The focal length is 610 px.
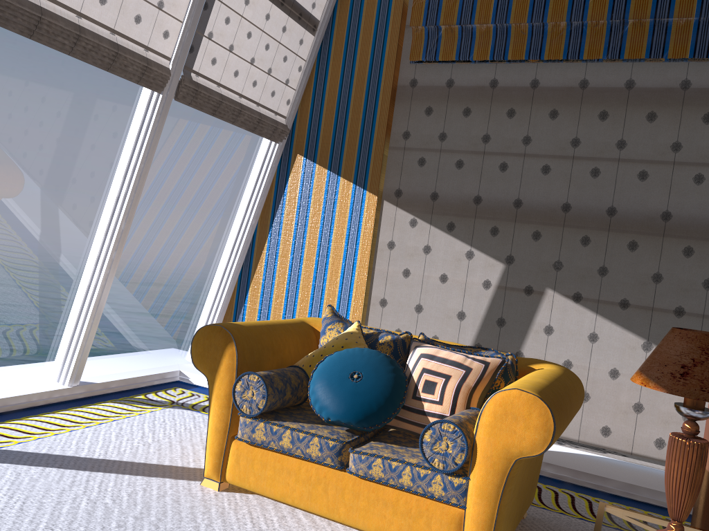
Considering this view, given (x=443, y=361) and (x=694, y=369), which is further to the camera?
(x=443, y=361)

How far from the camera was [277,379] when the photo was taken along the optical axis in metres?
3.03

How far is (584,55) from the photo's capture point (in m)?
4.38

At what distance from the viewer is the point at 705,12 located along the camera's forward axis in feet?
13.1

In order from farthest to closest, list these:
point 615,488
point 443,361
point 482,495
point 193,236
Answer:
point 193,236 → point 615,488 → point 443,361 → point 482,495

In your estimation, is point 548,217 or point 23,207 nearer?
point 548,217

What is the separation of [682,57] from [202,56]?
3.26 m

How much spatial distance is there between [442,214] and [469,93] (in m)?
0.96

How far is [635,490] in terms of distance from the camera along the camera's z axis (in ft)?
12.5

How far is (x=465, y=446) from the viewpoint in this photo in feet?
8.15

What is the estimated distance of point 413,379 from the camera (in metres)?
2.96

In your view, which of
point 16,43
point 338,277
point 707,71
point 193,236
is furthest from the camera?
point 193,236

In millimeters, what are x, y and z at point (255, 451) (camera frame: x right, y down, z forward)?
(-541, 872, 2974)

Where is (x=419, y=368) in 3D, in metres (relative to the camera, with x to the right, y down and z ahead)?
(0.25, 0.47, 2.98)

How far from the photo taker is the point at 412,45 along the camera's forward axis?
4.93 m

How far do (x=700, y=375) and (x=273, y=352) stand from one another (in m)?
2.04

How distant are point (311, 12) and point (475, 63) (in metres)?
1.44

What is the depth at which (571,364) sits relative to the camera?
14.5 ft

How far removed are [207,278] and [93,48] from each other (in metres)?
27.3

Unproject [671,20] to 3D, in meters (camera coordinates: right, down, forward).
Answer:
(2.05, -1.70, 4.14)

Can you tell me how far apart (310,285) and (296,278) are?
150 millimetres

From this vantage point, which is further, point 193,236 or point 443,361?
point 193,236

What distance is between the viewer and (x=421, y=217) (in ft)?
16.1
